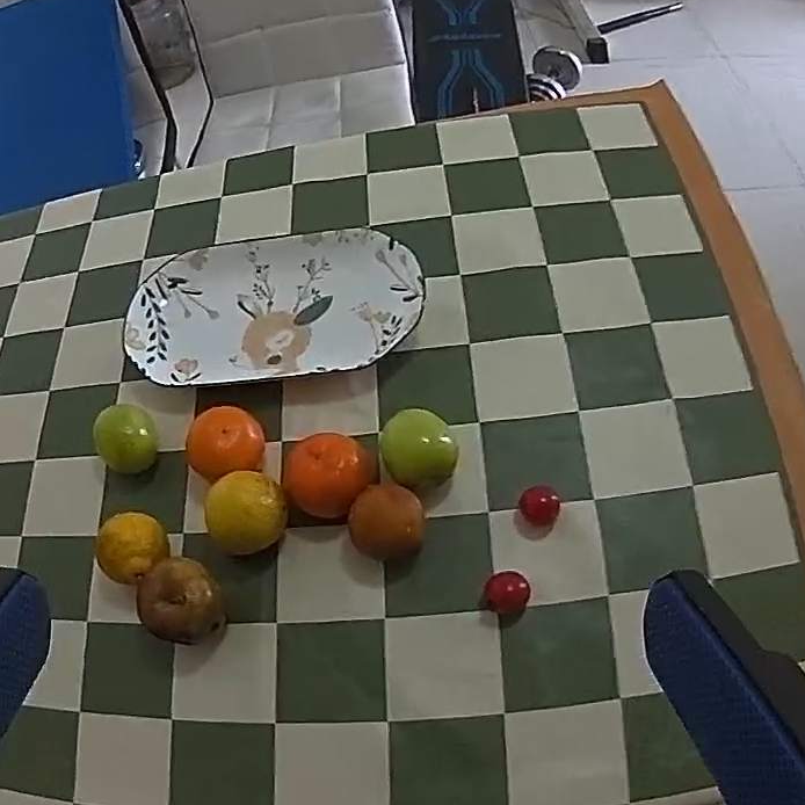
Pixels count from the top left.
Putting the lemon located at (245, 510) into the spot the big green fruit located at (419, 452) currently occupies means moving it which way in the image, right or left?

Right.

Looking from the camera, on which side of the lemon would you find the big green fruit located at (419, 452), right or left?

Right.

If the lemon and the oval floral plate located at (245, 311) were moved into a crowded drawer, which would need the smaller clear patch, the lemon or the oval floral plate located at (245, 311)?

The lemon.

